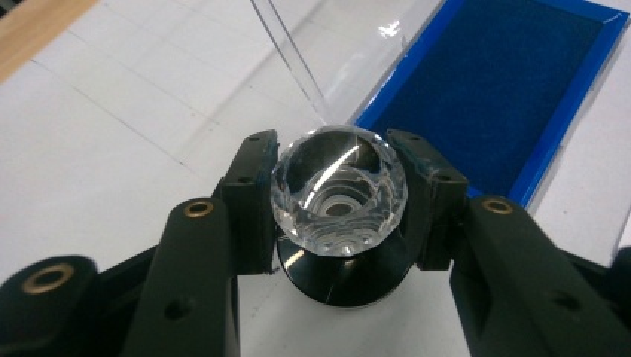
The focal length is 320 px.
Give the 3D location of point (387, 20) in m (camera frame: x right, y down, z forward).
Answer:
(0.045, -0.099, 0.200)

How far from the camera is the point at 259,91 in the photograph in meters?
0.189

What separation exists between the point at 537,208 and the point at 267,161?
0.422 ft

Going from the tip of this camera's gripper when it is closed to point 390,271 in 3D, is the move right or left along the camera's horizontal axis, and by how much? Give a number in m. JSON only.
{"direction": "right", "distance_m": 0.019}

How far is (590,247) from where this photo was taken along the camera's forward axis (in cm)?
13.7

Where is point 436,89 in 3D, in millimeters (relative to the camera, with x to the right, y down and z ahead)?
(59, -44, 159)

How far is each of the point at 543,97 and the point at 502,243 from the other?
123 millimetres

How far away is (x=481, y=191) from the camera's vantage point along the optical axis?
0.137m

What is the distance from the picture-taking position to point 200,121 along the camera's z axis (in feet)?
0.609

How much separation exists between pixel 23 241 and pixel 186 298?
0.174 meters

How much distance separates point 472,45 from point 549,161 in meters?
0.071

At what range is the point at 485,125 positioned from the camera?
149 mm

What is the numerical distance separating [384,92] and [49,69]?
0.223 metres

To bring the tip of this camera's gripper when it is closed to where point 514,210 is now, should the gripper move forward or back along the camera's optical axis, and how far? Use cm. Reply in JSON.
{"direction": "back", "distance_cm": 3.2}

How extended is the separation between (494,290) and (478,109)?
0.114 meters

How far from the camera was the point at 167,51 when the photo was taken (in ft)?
0.691

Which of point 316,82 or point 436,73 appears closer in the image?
point 436,73

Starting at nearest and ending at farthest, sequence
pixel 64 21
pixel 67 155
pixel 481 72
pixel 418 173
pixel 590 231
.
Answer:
pixel 418 173
pixel 590 231
pixel 481 72
pixel 67 155
pixel 64 21

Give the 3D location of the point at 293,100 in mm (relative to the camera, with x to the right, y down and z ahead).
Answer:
(-13, -45, 184)

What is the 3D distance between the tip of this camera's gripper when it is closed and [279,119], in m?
0.082

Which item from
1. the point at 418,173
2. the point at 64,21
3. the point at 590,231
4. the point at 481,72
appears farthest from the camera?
the point at 64,21

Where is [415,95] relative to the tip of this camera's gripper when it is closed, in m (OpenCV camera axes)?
(0.044, -0.036, 0.051)

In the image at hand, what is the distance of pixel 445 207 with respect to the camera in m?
0.081

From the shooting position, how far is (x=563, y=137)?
5.61 inches

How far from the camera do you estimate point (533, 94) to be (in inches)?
6.00

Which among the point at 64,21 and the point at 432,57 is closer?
the point at 432,57

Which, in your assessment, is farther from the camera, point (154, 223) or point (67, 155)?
point (67, 155)
